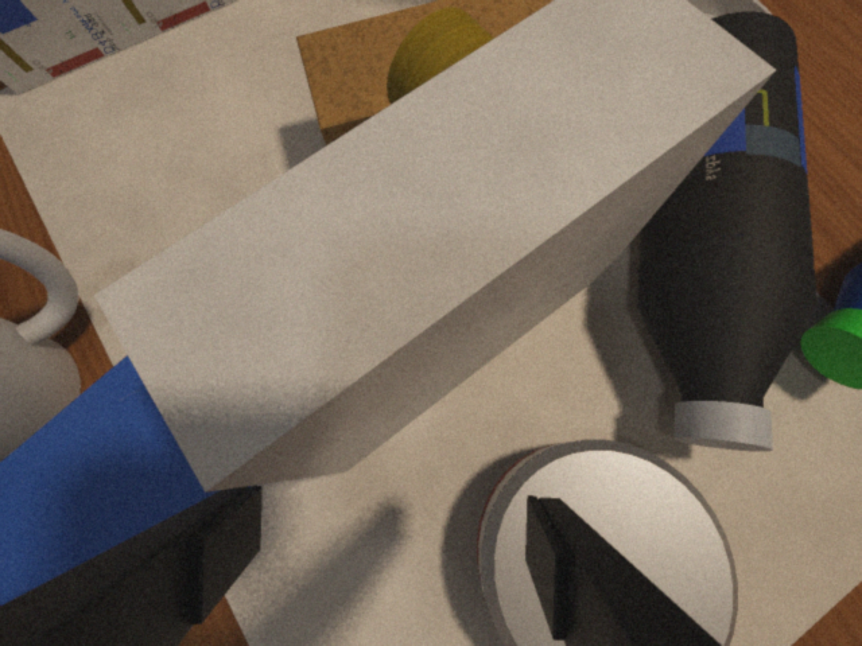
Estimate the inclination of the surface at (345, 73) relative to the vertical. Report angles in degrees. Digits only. 90
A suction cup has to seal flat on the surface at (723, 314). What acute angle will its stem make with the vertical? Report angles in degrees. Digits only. 36
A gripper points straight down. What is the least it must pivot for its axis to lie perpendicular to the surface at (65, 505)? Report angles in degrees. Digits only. 0
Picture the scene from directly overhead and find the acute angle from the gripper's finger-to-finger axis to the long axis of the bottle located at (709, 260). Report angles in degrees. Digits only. 82
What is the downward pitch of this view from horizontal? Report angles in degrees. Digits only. 73
